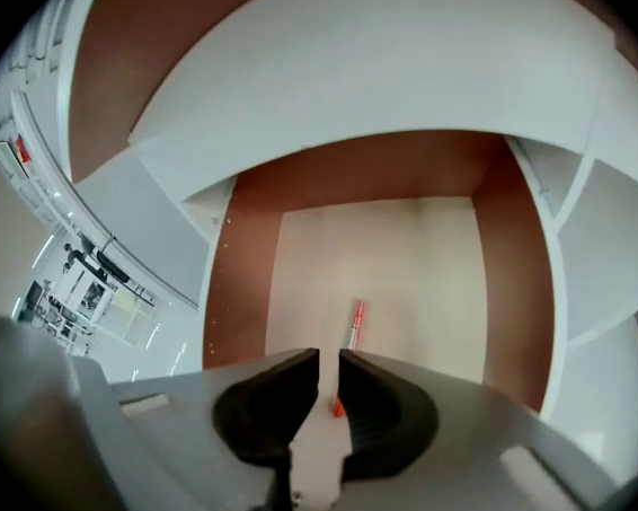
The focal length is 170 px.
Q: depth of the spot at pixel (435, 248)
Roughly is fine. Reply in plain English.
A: Somewhere near 18 cm.
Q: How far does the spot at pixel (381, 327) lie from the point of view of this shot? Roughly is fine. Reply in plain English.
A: Around 18 cm.
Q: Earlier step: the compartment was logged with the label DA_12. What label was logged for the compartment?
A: DA_12
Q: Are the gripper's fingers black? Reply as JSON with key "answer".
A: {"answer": "yes"}
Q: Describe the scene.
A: A gripper with black fingers reaches into a white compartment with brown inner sides and a pale base. A slim red-and-white object like a pen or marker lies inside. A bright room with lights and equipment shows at the left.
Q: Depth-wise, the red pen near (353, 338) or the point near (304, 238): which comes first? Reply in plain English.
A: The closer one is the red pen.
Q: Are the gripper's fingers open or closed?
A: The fingers are slightly open, with a narrow gap between their tips.
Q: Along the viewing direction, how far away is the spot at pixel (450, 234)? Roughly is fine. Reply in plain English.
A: Roughly 18 cm.
